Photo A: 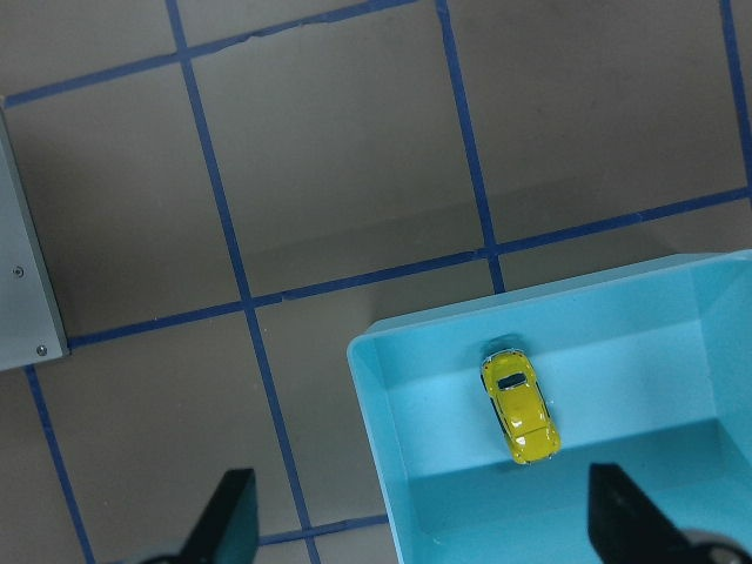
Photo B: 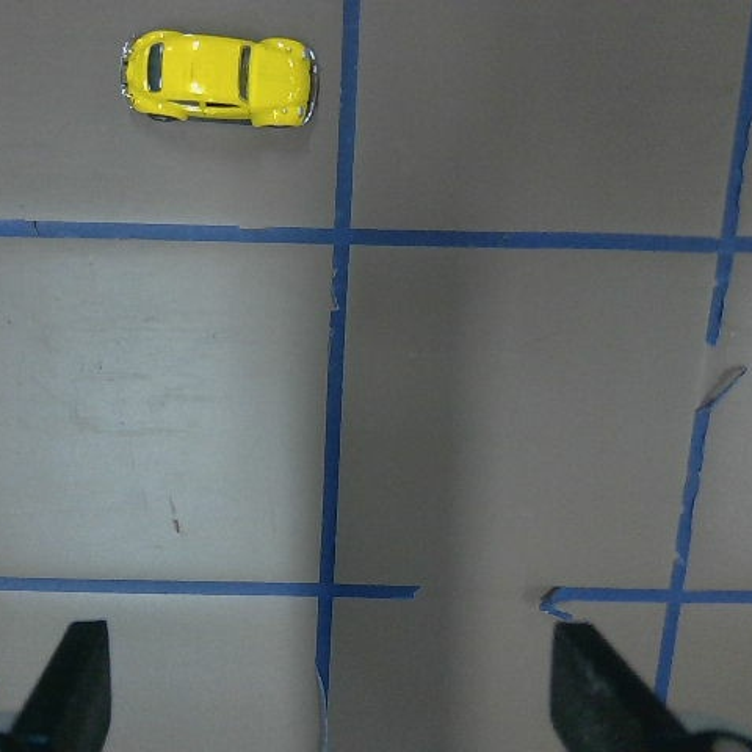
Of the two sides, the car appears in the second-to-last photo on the right.
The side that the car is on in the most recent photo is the left.
